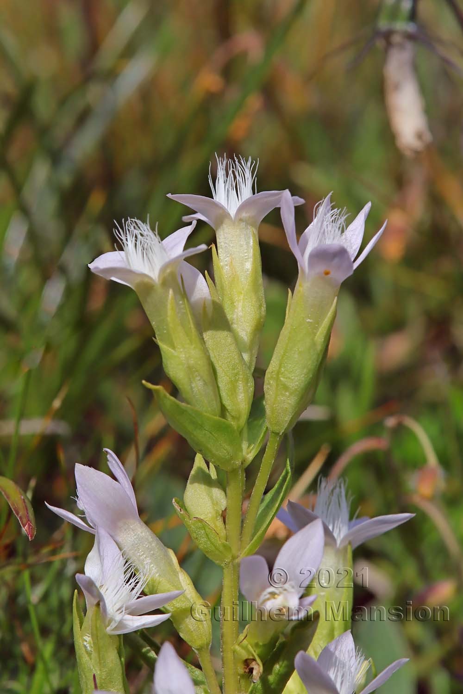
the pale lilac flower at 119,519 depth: 12.6 centimetres
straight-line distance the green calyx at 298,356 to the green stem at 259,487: 1.5 centimetres
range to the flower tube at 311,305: 12.5 centimetres
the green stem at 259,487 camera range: 12.5 centimetres
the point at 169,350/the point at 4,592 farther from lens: the point at 4,592
